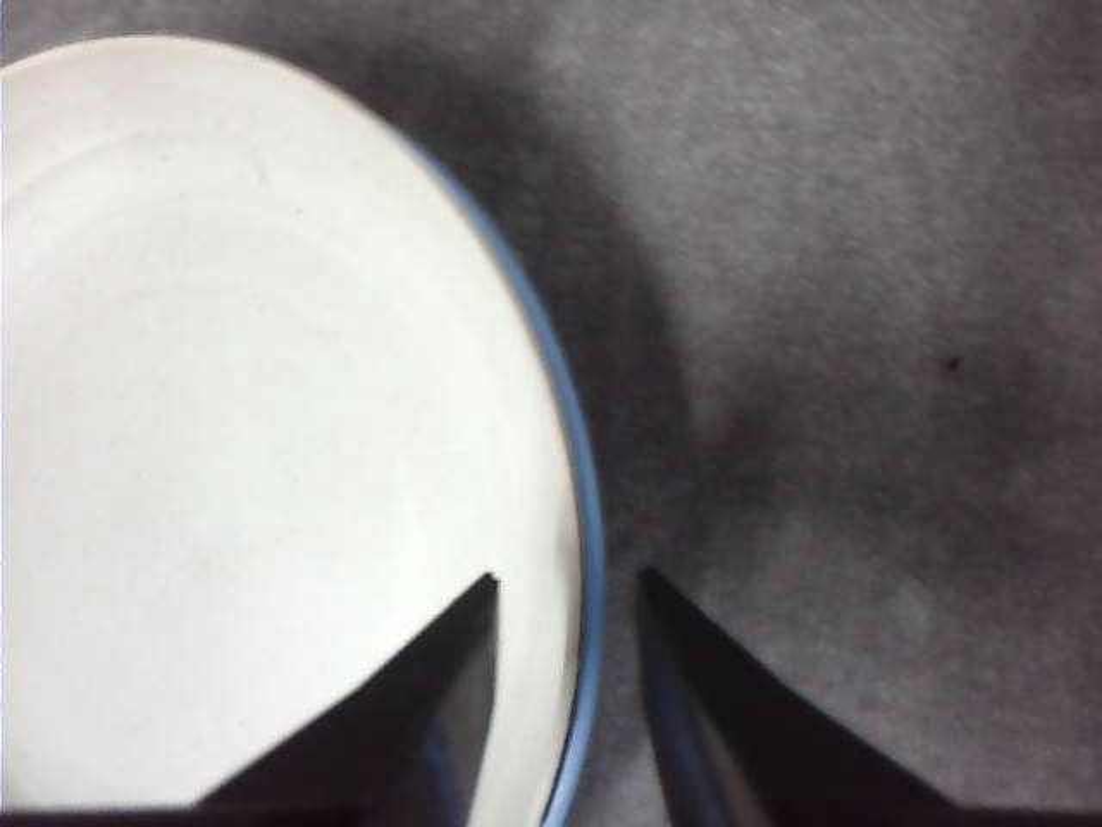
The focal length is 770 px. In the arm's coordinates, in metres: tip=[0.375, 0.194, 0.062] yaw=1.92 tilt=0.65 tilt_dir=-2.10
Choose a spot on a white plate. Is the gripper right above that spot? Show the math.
White plate: pixel (284, 409)
Where the gripper would land: (570, 597)
Error right in the image: about -0.072 m
Error up in the image: about 0.034 m
Image right, in the arm's axes = (cos(yaw), sin(yaw)) = (cos(1.92), sin(1.92)) = (-0.342, 0.940)
Image up, in the arm's axes = (-sin(yaw), cos(yaw)) = (-0.940, -0.342)
Move = error right * image right + error up * image up = -0.072 * (-0.342, 0.940) + 0.034 * (-0.940, -0.342) = (-0.007, -0.079) m
Goal = tip + move = (0.375, 0.194) + (-0.007, -0.079) = (0.368, 0.115) m
Distance to move = sqrt((-0.007)^2 + (-0.079)^2) = 0.079 m
Lined up (within 0.02 m)? 0.079 >= 0.02, so no
